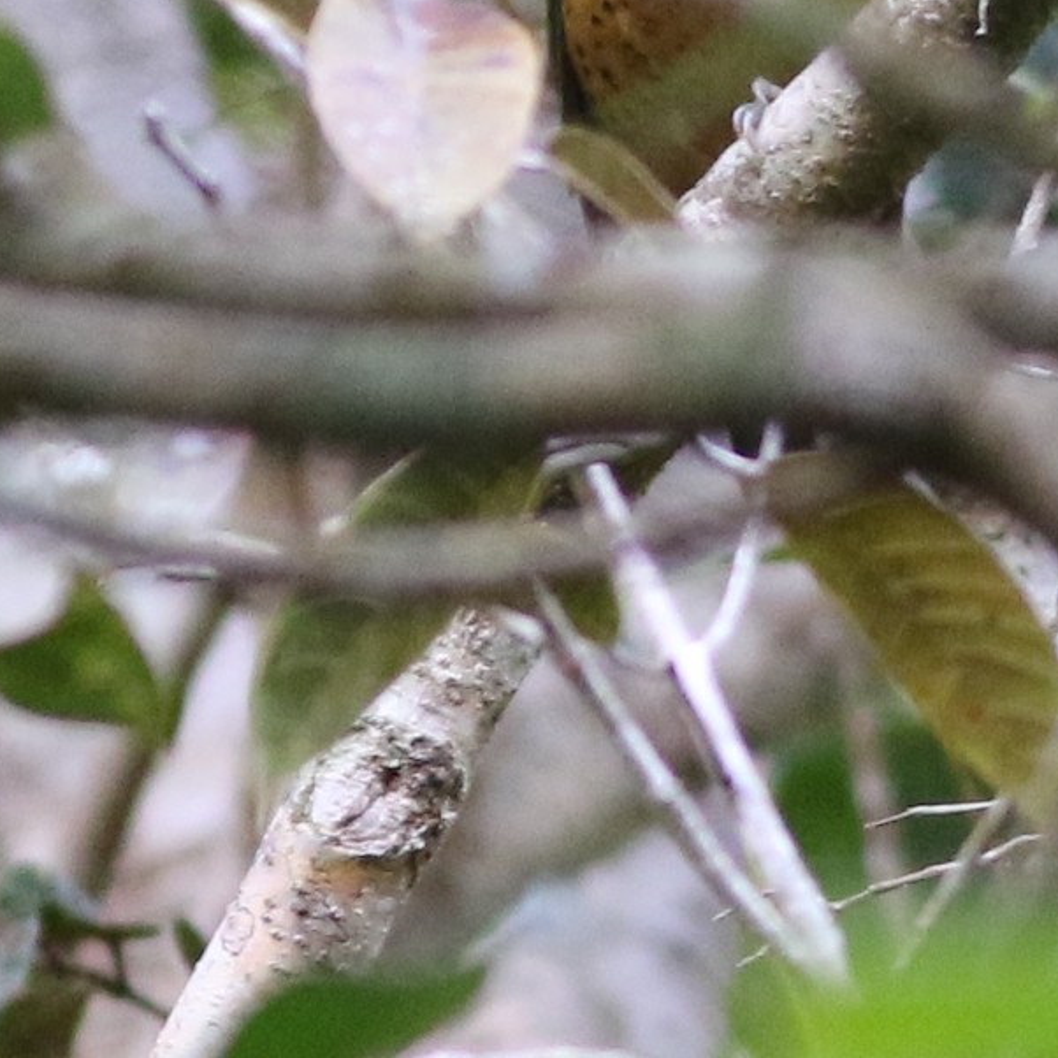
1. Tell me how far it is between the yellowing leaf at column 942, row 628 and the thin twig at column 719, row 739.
~2.4 in
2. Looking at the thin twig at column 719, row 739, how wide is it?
~0.3 in
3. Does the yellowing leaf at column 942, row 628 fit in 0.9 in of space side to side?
no
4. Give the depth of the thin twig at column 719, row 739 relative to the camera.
~37.8 in
